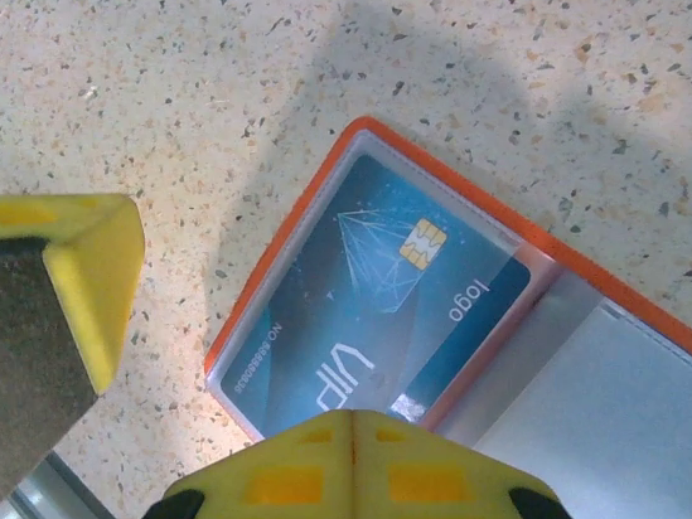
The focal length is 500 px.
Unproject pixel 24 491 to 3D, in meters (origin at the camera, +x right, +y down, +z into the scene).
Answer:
(-0.141, 0.102, 0.216)

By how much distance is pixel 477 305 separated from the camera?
11.8 centimetres

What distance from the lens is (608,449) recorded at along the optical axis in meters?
0.107

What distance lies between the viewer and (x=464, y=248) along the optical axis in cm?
11.8

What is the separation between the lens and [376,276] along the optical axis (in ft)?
0.423

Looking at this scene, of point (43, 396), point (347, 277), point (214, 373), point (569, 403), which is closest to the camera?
point (43, 396)

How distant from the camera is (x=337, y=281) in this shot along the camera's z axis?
0.134 meters

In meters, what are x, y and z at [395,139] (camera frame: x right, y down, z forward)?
(0.013, -0.033, 0.135)

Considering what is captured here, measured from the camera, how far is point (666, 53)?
110 millimetres

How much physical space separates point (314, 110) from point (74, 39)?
118mm

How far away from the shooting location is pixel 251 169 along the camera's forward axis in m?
0.160

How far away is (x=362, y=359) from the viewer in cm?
13.1

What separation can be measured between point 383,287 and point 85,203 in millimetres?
71

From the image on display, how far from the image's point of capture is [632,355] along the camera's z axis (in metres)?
0.105

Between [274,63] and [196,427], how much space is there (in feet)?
0.412

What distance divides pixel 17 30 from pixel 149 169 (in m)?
0.104

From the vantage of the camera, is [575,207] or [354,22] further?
[354,22]

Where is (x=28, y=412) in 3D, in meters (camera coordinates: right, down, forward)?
(-0.055, 0.027, 0.085)

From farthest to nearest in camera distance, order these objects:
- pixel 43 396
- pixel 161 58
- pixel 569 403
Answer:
pixel 161 58 → pixel 569 403 → pixel 43 396

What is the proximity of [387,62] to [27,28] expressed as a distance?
0.559ft

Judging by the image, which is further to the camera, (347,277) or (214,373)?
(214,373)

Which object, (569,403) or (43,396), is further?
(569,403)

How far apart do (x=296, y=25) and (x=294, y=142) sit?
36mm
